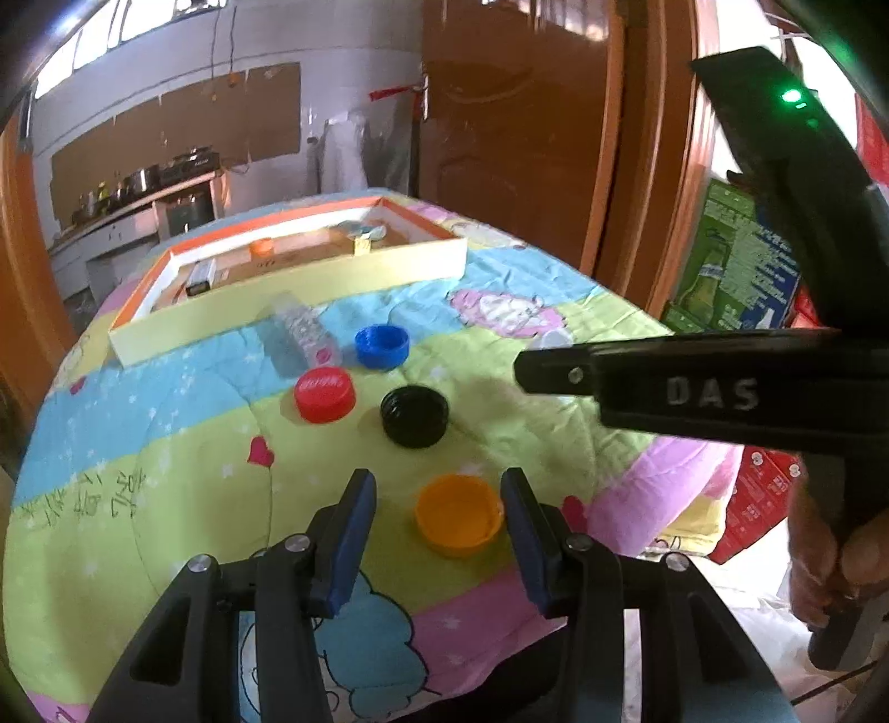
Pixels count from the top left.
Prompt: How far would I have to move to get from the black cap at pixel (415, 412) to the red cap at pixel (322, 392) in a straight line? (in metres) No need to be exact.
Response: 0.05 meters.

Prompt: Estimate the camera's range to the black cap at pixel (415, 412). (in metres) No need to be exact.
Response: 0.15 meters.

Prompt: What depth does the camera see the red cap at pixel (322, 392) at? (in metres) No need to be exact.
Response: 0.15 meters.

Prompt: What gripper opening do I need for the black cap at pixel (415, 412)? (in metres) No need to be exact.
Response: 0.03 meters.

